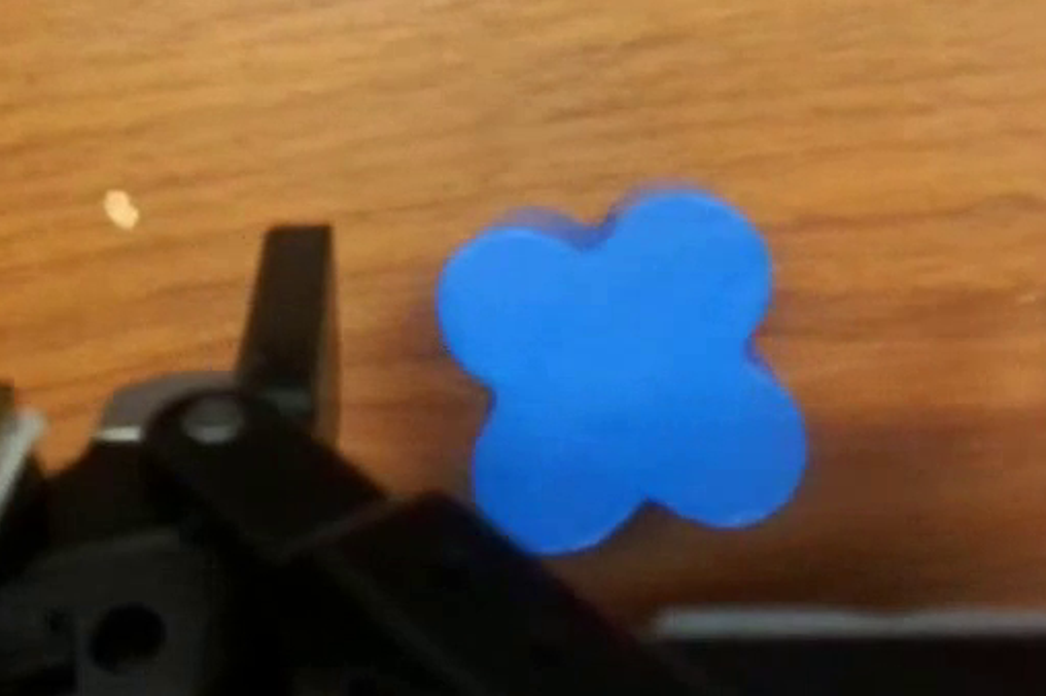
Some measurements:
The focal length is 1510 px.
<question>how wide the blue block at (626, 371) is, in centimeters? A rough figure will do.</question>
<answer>Roughly 3 cm.</answer>
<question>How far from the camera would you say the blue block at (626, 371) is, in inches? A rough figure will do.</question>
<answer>Close to 7 in.</answer>
